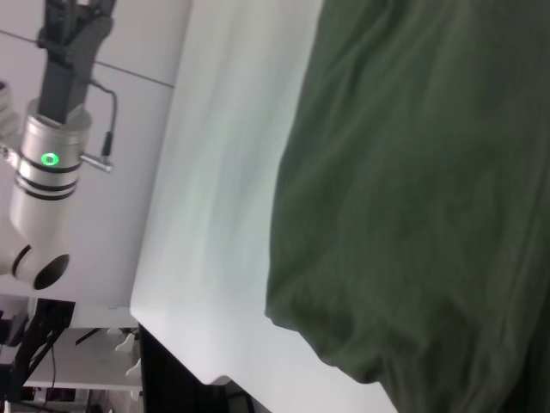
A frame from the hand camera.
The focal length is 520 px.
Q1. Please tell me the depth of point (315, 201) as seen from the camera. I need it in cm. Reply in plain English.
A1. Judging by eye, point (315, 201) is 35.2 centimeters from the camera.

Q2. Compute the norm of the vector from point (172, 168) to point (338, 206). I need it in cm. Reply in plain English.
A2. Going straight from point (172, 168) to point (338, 206) covers 53.9 centimeters.

Q3. What depth would a depth sensor at the camera report for point (338, 206)? I need it in cm. Reply in plain English.
A3. The picture puts point (338, 206) at a depth of 33.7 centimeters.

Q4. Which of these is closer to the viewer: point (360, 288) or point (277, 369)? Reply in plain English.
A4. Weighing point (360, 288) against point (277, 369) for camera distance, the nearer is point (360, 288).

Q5. Which of point (443, 126) and point (40, 229) is the camera farther from? Reply in plain English.
A5. In terms of distance to the camera, between point (443, 126) and point (40, 229) the larger belongs to point (40, 229).

Q6. Compute the norm of the vector from point (277, 369) to point (40, 229). I need it in cm. Reply in plain English.
A6. A straight line from point (277, 369) to point (40, 229) would be 29.6 centimeters long.

Q7. how far away is point (172, 168) from the camera in this shot
I need it in cm. Reply in plain English.
A7. In camera coordinates, point (172, 168) has a depth of 83.0 centimeters.

